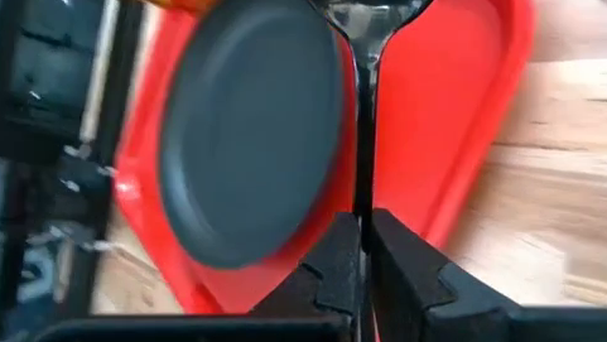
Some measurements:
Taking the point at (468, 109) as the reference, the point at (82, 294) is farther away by 37.8 cm.
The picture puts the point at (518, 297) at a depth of 21.1 cm.
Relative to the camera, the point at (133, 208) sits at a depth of 52.3 cm.
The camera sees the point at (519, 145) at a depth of 21.8 cm.
